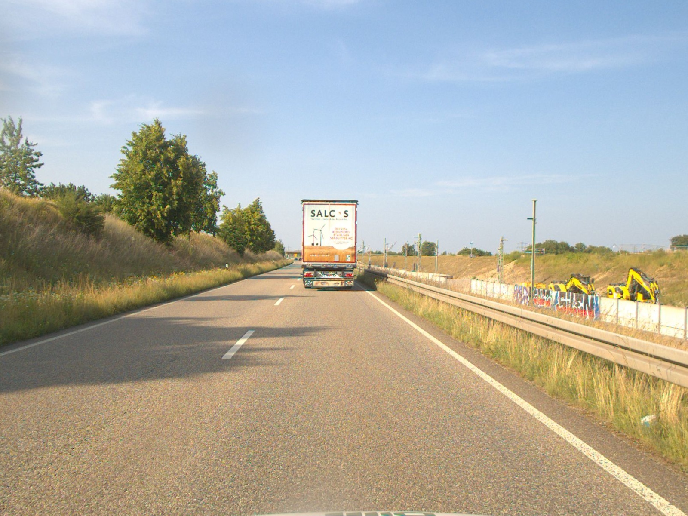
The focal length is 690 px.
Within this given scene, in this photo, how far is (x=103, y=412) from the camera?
6.99 m

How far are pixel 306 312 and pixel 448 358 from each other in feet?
30.3

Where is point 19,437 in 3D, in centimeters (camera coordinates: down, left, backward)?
(147, 279, -598)

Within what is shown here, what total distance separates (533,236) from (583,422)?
51258mm

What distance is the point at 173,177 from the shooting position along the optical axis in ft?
156

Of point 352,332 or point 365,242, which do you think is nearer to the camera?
point 352,332

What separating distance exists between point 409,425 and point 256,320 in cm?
1116

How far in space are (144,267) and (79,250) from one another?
7231 millimetres

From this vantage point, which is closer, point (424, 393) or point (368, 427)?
point (368, 427)

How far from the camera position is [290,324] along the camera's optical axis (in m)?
16.1

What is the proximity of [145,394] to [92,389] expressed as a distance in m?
0.72

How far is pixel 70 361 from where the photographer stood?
1044 centimetres

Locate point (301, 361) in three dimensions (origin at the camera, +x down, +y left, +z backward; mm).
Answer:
(1485, 633, -10413)

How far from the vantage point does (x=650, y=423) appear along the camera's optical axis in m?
5.92

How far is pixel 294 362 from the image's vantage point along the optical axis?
1030 centimetres

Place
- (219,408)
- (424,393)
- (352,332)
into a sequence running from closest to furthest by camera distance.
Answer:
(219,408), (424,393), (352,332)

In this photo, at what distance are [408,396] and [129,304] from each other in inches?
550

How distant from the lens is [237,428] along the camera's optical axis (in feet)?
20.7

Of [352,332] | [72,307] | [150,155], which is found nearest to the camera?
[352,332]

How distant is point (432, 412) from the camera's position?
23.2ft

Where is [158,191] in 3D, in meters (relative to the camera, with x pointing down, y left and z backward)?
(-4.28, 12.49, -46.54)

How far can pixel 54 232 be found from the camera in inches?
1148

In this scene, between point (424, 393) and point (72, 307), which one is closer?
point (424, 393)
